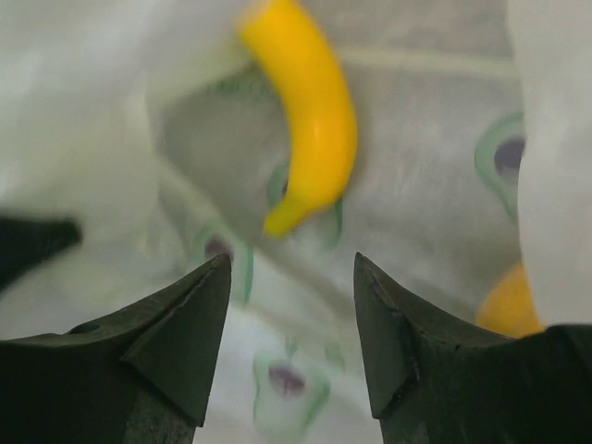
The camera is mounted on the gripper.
**What distance is the yellow banana at (310, 111) from the camera at, in inches? Digits only.**
7.2

**From the camera's point of view, is the spot at (258, 408) more than 6 inches away? True or false?**
True

**I'm trying to tell which is farther from the camera, the spot at (407, 116) or the spot at (52, 350).**
spot at (407, 116)

**Could you estimate how far the spot at (241, 130) is from the camera, in inches? Digits only.**
8.9

**If I'm looking through this camera, how far away is the spot at (490, 205), in inches? Digits only.**
7.7

**At what distance from the camera does the spot at (310, 239) appear, in inches? Digits only.**
8.7

**If you stretched a string from the spot at (241, 130) straight to the spot at (310, 239), how long would it be, in inches? Digits only.**
3.1

